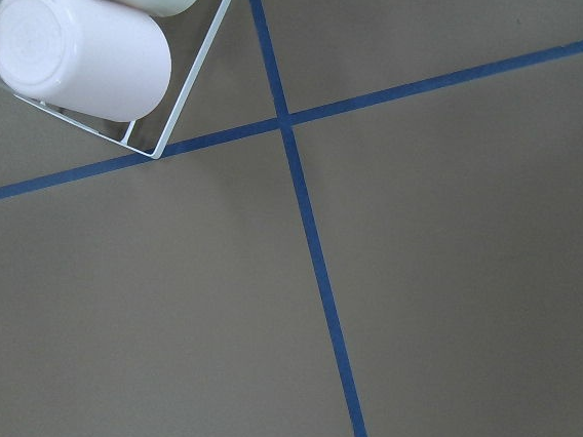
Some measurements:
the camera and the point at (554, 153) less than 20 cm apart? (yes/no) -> no
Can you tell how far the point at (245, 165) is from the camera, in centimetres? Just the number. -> 39.8
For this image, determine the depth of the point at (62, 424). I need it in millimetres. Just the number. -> 397
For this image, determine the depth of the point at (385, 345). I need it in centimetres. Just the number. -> 38.6
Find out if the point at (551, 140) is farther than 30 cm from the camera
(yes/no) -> yes
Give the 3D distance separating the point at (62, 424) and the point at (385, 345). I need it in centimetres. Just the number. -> 27.7
